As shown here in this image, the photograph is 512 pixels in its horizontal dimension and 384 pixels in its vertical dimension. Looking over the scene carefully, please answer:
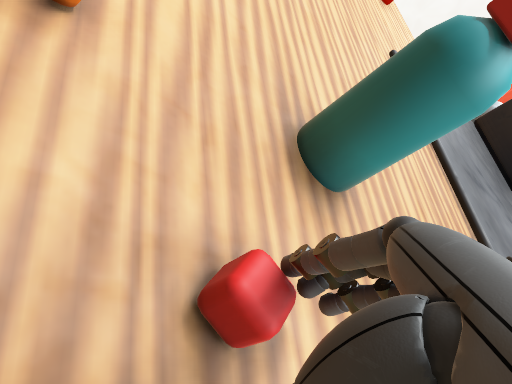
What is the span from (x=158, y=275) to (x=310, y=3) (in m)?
0.494

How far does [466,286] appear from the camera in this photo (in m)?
0.073

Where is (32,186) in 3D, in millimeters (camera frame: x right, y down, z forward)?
(-90, -2, 145)

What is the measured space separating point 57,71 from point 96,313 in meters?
0.120

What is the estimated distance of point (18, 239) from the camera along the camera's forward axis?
133 millimetres

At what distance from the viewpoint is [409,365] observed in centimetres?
6.8

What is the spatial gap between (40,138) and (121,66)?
0.074 metres

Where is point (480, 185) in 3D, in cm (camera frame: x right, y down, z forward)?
(40.6, -1.2, 65.1)

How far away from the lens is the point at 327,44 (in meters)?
0.488

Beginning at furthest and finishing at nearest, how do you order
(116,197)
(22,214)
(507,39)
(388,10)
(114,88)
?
(388,10), (507,39), (114,88), (116,197), (22,214)

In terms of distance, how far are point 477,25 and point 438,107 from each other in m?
0.052

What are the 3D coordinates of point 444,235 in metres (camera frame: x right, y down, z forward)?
(0.049, 0.011, 0.094)

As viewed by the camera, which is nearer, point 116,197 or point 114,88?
point 116,197

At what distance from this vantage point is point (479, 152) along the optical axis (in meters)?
0.809

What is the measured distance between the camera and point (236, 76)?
29.1 cm

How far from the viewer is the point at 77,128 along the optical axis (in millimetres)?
171

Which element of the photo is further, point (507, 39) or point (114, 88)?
point (507, 39)

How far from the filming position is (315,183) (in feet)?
0.969

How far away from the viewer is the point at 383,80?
252mm

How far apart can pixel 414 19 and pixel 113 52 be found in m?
5.025

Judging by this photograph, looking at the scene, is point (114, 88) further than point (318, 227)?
No

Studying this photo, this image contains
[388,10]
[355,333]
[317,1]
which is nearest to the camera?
[355,333]

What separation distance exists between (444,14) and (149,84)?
5196mm
